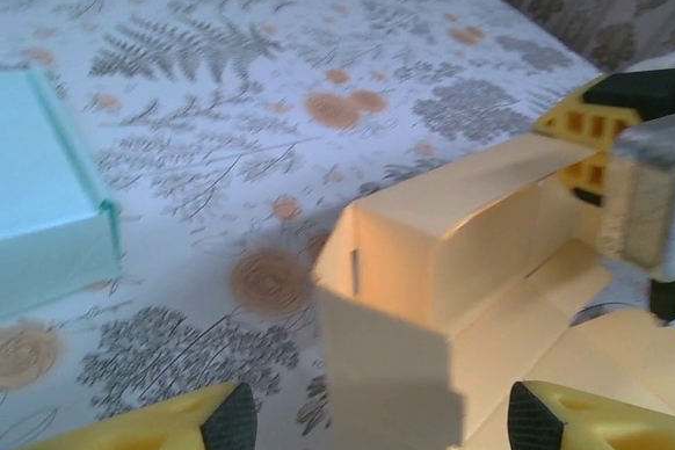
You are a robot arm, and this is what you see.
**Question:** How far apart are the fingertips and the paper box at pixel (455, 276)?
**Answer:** 13.9 centimeters.

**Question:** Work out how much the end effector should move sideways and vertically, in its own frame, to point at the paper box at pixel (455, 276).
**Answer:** 3.8 centimeters to the right, 4.5 centimeters down.

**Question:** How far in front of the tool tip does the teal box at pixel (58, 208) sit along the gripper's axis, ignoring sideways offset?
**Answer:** 8.9 centimeters.

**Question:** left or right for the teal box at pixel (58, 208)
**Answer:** Left.

